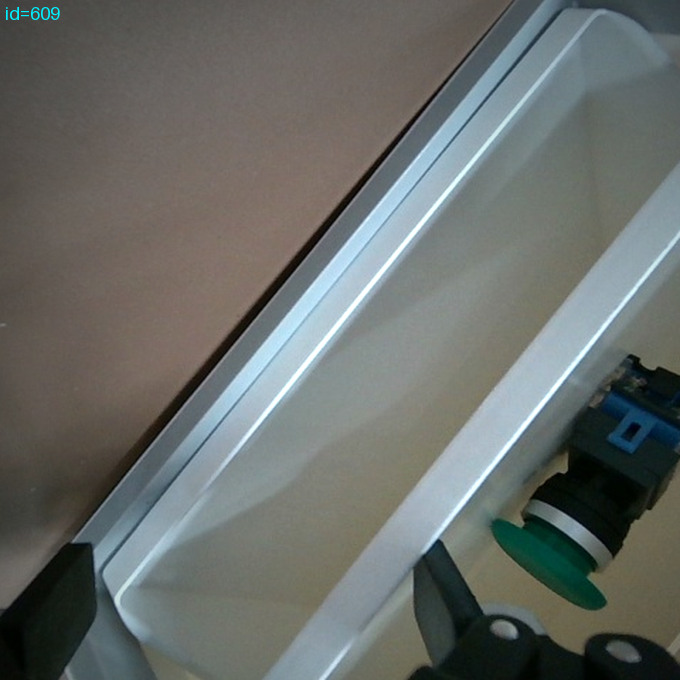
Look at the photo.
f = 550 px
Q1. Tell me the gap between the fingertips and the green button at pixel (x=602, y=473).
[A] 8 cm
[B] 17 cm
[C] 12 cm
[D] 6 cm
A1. [C] 12 cm

